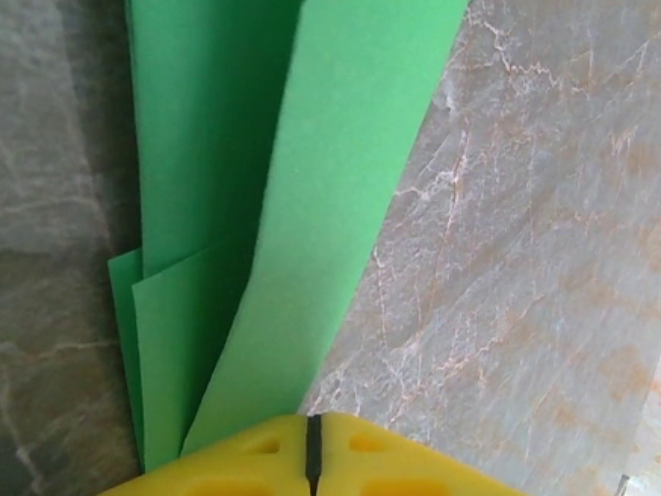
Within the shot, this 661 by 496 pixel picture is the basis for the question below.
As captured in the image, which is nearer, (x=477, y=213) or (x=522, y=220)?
(x=477, y=213)

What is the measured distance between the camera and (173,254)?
0.064m

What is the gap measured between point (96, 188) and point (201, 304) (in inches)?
0.76

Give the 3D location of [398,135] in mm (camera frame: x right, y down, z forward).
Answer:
(8, -14, 75)

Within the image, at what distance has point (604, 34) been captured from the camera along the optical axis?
16.1 centimetres

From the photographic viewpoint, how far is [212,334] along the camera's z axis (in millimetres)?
72

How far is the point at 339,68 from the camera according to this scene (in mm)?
65

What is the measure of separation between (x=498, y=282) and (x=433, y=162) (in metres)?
0.056

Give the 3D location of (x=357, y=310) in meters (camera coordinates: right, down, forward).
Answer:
(0.004, 0.010, 0.101)

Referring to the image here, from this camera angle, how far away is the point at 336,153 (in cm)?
7.0

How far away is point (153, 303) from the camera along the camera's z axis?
63 mm

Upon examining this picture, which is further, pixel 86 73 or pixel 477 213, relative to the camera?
pixel 477 213

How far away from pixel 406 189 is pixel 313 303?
3.2cm

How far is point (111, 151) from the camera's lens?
56 millimetres

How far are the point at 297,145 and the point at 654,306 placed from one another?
1.342 ft

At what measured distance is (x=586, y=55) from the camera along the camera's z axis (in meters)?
0.155

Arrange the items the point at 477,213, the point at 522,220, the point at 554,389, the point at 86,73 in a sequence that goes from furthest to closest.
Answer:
1. the point at 554,389
2. the point at 522,220
3. the point at 477,213
4. the point at 86,73
